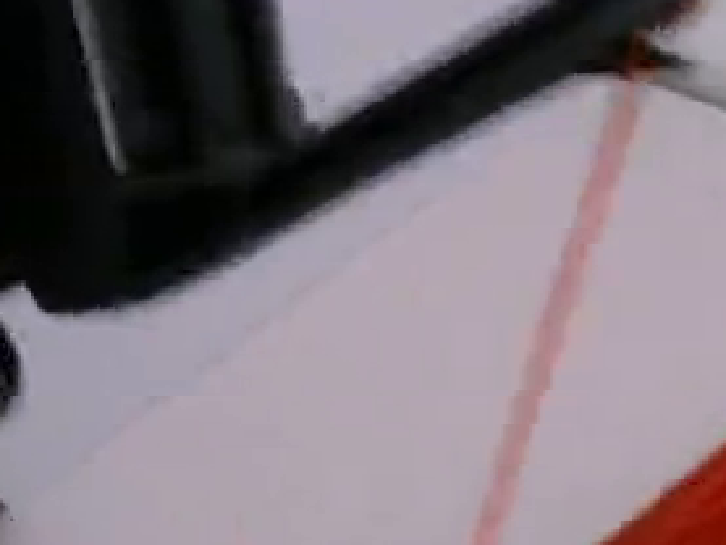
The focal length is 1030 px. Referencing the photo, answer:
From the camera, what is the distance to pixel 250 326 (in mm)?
854

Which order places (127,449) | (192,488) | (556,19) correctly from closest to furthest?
(556,19), (192,488), (127,449)

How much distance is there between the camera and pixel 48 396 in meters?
0.810

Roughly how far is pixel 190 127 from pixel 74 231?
1.7 cm

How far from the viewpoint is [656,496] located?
527 mm

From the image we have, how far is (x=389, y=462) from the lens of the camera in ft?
2.136

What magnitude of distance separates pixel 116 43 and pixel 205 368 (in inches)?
29.30

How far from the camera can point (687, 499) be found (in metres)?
0.505

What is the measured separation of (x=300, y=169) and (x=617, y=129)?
744mm

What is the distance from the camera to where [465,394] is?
664 mm

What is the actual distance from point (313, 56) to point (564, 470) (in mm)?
388

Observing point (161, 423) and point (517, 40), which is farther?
point (161, 423)

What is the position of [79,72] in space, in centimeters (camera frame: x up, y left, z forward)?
(2.0, 2.9, 10.9)

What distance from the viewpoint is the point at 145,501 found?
746 millimetres

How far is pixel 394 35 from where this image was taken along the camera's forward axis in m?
0.819

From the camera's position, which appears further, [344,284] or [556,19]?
[344,284]

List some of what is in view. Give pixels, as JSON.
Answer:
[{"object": "cable tie", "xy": [543, 352]}]

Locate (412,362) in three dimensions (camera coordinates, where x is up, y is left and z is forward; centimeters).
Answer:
(-6.4, -3.6, 71.8)
